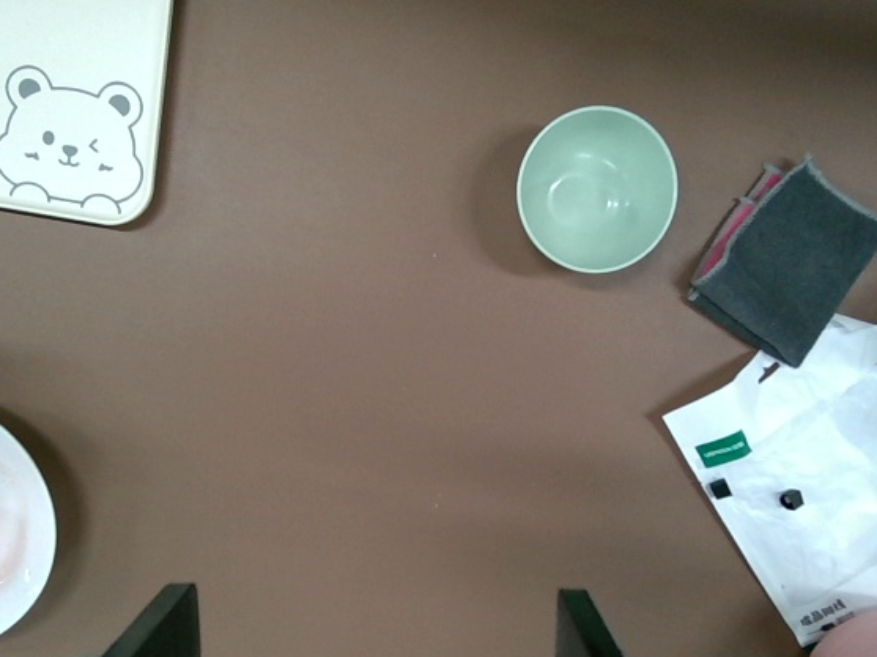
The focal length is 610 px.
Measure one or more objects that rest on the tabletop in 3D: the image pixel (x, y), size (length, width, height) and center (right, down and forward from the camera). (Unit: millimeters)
1. green bowl: [597, 186]; [119, 112, 50]; [120, -105, 494] mm

